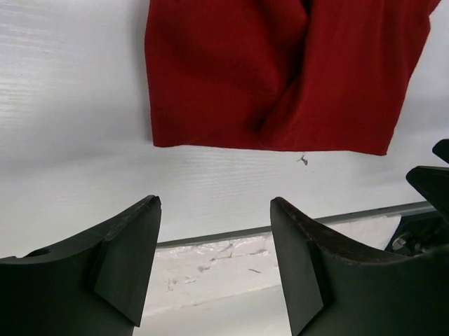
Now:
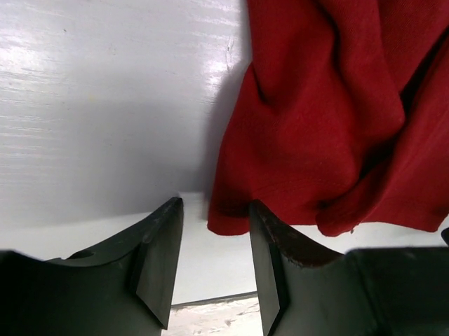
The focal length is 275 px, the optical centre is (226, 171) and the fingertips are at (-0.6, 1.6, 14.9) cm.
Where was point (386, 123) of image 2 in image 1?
[292, 21]
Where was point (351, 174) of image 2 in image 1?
[275, 79]
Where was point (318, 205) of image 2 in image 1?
[256, 122]
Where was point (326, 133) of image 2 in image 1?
[238, 33]
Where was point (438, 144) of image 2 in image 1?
[358, 46]
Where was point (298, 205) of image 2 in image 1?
[237, 121]
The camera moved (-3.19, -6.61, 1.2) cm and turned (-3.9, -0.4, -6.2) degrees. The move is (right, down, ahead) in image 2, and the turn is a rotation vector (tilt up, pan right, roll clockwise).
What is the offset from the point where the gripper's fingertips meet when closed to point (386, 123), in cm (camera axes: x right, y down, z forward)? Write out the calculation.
Same point in image 1: (292, 21)
Lens distortion: small
With the camera's turn undone = (292, 21) rotated by (3.9, 0.4, 6.2) degrees = (314, 4)
Shift in y = 4 - 123 = -119 px
Pixels from centre = 4 - 171 = -167 px
Depth = (focal length * move down - pixels from centre * move ahead) / shift = (275 * (-6.61) - (-167) * 1.2) / (-119) = (-1817.75 - (-200.4)) / (-119) = -1617.35 / (-119) = 13.6 cm
Right of the camera = (x - centre x) * depth / focal length = (386 - 226) * 13.6 / 275 = 7.9 cm
Down from the camera = (y - centre y) * depth / focal length = (123 - 171) * 13.6 / 275 = -2.4 cm
From the fingertips = (right, down, depth) - fingertips = (7.9, -2.4, 13.6) - (-0.6, 1.6, 14.9) = (8.5, -4.0, -1.3) cm
Would the fingertips close on that exact spot? no
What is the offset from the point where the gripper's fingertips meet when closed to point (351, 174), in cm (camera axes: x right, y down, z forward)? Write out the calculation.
Same point in image 1: (275, 79)
Lens distortion: small
With the camera's turn undone = (275, 79) rotated by (3.9, 0.4, 6.2) degrees = (289, 64)
Shift in y = 64 - 174 = -110 px
Pixels from centre = 64 - 171 = -107 px
Depth = (focal length * move down - pixels from centre * move ahead) / shift = (275 * (-6.61) - (-107) * 1.2) / (-110) = (-1817.75 - (-128.4)) / (-110) = -1689.35 / (-110) = 15.4 cm
Right of the camera = (x - centre x) * depth / focal length = (351 - 226) * 15.4 / 275 = 7.0 cm
Down from the camera = (y - centre y) * depth / focal length = (174 - 171) * 15.4 / 275 = 0.2 cm
From the fingertips = (right, down, depth) - fingertips = (7.0, 0.2, 15.4) - (-0.6, 1.6, 14.9) = (7.6, -1.4, 0.5) cm
Would the fingertips close on that exact spot? no
